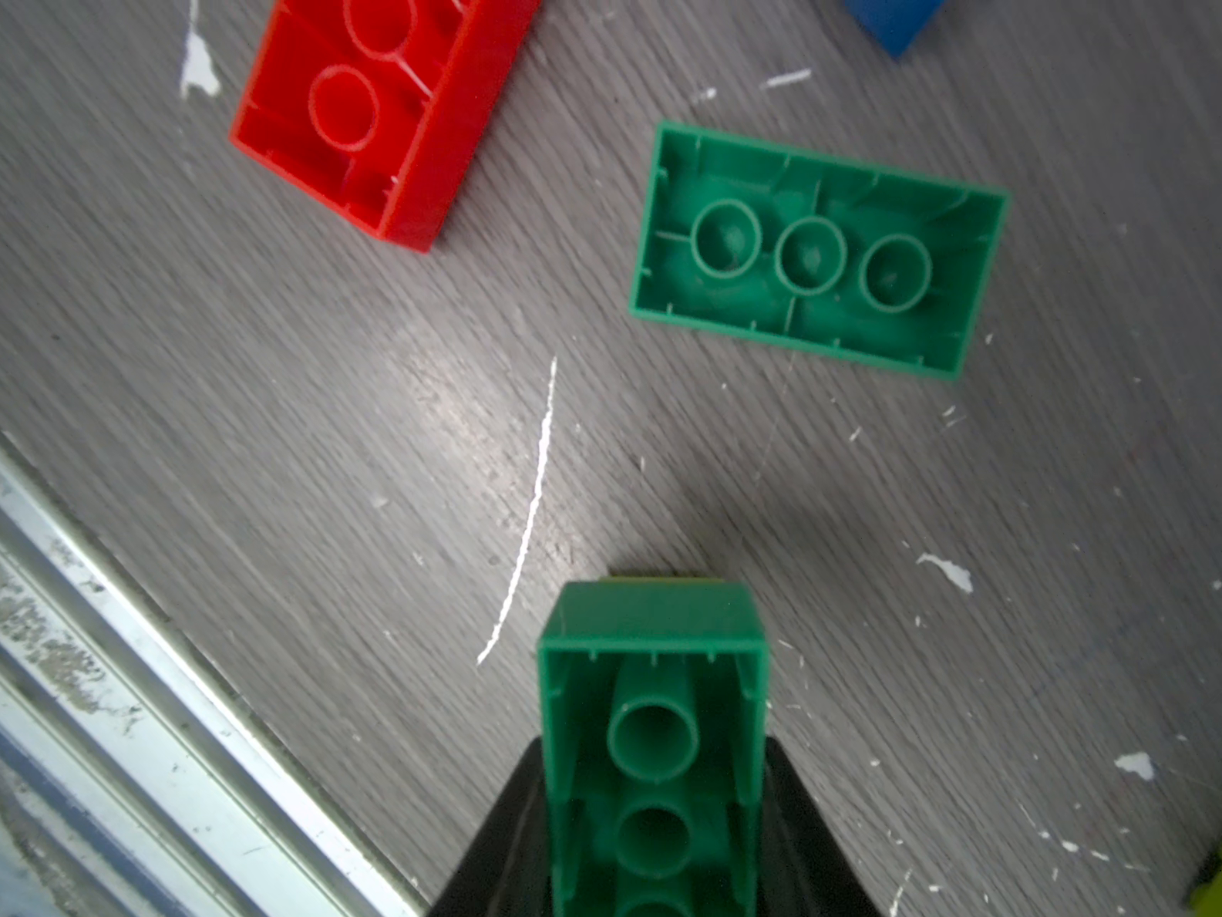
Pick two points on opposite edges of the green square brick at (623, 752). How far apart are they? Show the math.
Real span ≈ 3.2 cm
Endpoints: (543, 752), (762, 752)
Apparent span = 762 - 543 = 219 px
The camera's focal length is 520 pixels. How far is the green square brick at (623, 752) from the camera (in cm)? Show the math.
Distance = focal length * real span / apparent span = 520 * 3.2 / 219 = 7.6 cm
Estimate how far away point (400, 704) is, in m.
0.14
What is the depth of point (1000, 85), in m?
0.11
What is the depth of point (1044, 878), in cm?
14.6
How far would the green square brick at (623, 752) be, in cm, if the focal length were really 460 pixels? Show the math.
Distance = focal length * real span / apparent span = 460 * 3.2 / 219 = 6.7 cm
